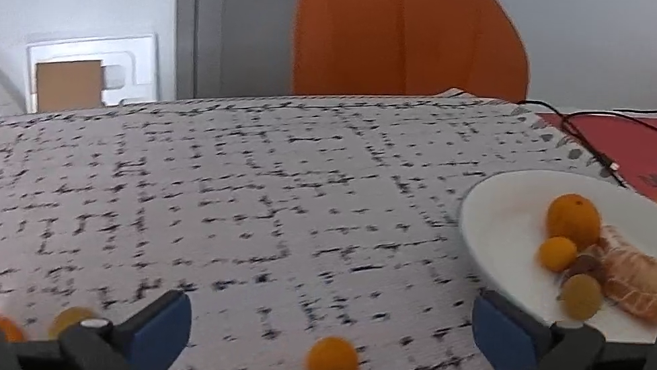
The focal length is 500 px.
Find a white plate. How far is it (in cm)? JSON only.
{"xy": [501, 218], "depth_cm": 33.0}
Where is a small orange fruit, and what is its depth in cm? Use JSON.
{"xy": [333, 358], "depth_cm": 21.8}
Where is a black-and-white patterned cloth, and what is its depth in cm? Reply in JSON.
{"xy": [303, 222], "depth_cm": 33.7}
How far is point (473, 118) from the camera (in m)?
0.549
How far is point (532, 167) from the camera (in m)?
0.460
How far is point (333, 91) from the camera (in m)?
0.748
